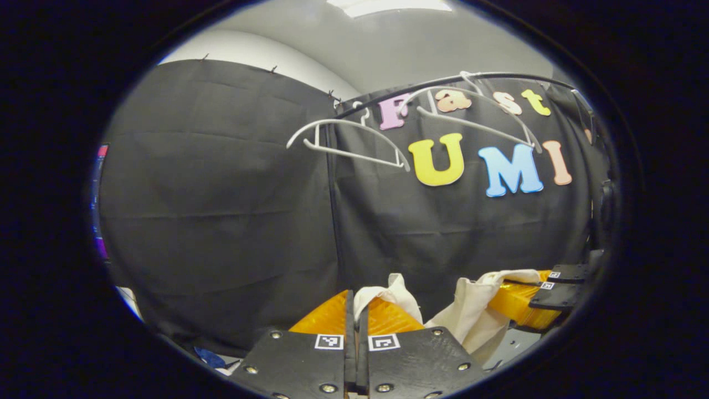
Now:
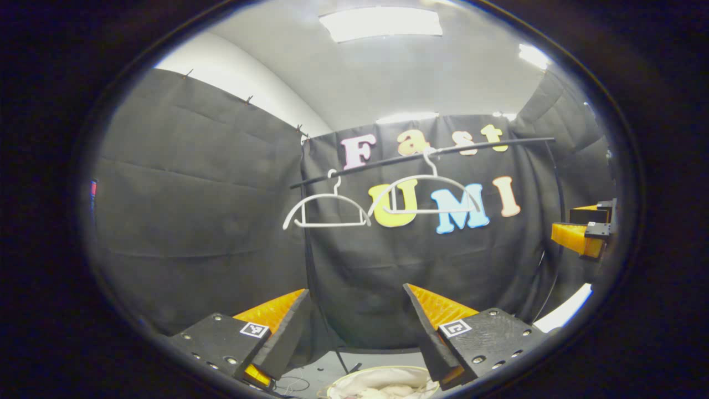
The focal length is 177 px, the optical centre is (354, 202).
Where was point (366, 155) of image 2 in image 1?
[404, 112]
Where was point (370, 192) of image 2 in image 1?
[410, 148]
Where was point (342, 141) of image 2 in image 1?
[377, 102]
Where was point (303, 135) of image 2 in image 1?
[336, 100]
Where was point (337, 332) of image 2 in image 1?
hidden
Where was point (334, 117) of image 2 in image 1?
[370, 89]
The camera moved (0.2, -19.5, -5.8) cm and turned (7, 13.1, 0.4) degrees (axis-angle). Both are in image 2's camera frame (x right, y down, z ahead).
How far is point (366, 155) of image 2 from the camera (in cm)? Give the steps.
Same point in image 1: (404, 112)
Lens distortion: too large to triangulate
Depth ≈ 122.5 cm
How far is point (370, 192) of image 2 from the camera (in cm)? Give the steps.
Same point in image 1: (410, 148)
Lens distortion: too large to triangulate
Depth ≈ 114.3 cm
